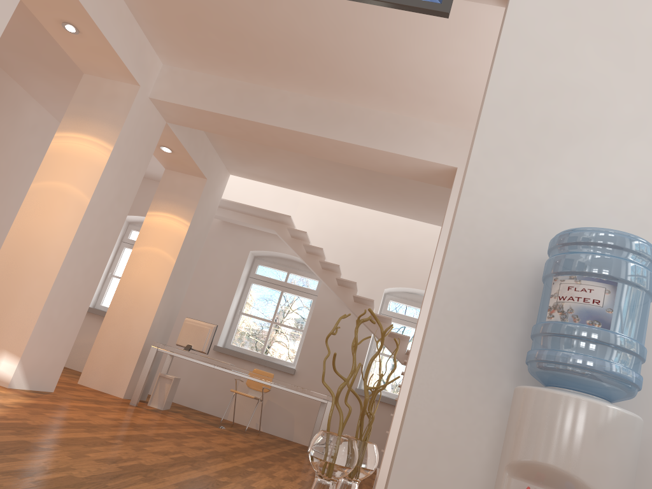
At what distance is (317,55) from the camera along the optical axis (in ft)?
15.9

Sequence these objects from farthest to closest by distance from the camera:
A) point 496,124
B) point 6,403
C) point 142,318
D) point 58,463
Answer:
1. point 142,318
2. point 6,403
3. point 58,463
4. point 496,124

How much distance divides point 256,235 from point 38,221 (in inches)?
176

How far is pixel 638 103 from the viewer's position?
2.55m

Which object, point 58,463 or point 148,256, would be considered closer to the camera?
point 58,463

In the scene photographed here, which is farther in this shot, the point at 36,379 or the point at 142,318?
the point at 142,318

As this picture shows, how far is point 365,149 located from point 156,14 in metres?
2.23

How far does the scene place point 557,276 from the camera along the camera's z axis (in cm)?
202

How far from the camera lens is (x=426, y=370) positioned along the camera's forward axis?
229 centimetres

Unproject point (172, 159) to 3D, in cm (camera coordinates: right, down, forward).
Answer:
(-199, -110, 730)

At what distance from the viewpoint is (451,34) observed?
13.5 ft

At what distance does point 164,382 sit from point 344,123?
3.98m

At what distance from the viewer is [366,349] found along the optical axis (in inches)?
341

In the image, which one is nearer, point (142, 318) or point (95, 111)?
point (95, 111)

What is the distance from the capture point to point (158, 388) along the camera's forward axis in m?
7.03

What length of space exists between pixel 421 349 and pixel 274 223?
6.51 m

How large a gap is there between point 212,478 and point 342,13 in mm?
3403

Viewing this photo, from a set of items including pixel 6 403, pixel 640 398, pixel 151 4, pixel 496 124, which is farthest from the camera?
pixel 151 4

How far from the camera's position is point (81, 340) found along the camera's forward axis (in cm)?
913

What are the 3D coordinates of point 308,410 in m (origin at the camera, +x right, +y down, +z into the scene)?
(-0.26, 2.49, 8.47)

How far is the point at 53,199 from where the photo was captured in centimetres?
524

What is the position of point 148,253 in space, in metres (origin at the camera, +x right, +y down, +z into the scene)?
(-2.32, 0.12, 7.40)

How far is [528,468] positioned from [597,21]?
2.10 m
